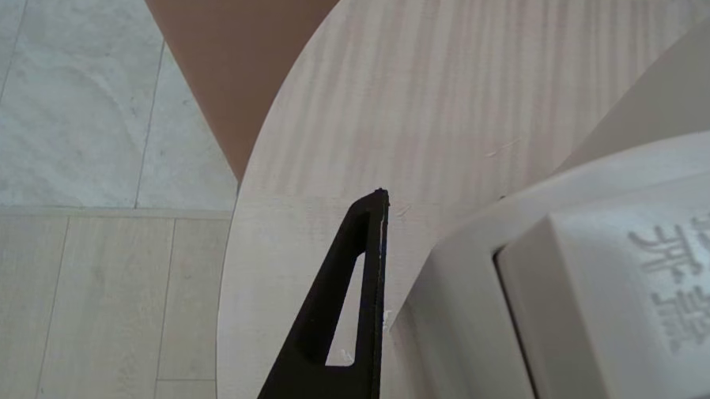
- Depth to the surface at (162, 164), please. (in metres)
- about 1.100 metres
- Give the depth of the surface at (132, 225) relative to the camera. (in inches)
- about 41.3 inches
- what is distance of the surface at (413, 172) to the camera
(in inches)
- about 9.8 inches
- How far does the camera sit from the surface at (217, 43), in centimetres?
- about 57.8 centimetres
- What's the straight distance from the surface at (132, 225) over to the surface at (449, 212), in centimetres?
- about 93.8 centimetres
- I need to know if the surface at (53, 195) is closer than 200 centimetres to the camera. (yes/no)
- yes
